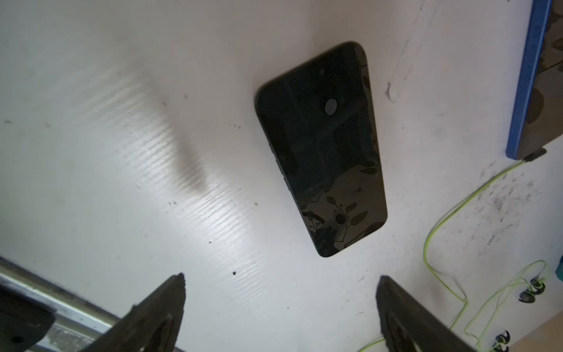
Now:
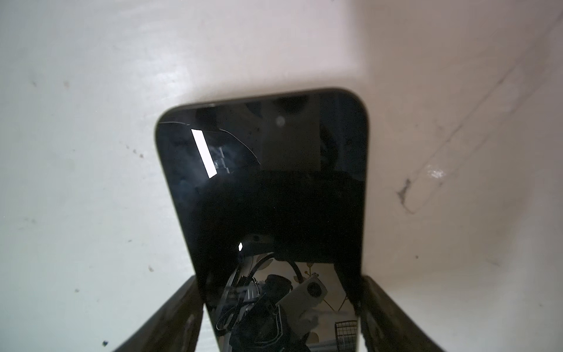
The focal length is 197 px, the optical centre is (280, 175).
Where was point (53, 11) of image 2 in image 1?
[174, 50]
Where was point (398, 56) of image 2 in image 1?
[369, 12]
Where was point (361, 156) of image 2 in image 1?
[365, 76]
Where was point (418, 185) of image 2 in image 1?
[394, 83]
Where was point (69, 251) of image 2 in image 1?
[202, 214]
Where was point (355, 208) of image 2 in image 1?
[368, 108]
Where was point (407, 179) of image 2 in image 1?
[388, 82]
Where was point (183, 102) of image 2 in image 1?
[259, 81]
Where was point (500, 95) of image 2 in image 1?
[422, 16]
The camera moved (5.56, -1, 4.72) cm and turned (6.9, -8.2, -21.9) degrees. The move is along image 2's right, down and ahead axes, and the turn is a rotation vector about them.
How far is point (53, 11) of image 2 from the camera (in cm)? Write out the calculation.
Same point in image 1: (174, 50)
Lens distortion: small, but non-square pixels can throw off triangulation
Estimated depth ~ 6.1 cm
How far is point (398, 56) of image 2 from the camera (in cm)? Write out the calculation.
Same point in image 1: (369, 12)
Lens distortion: small, but non-square pixels can throw off triangulation
Estimated depth ~ 6.4 cm
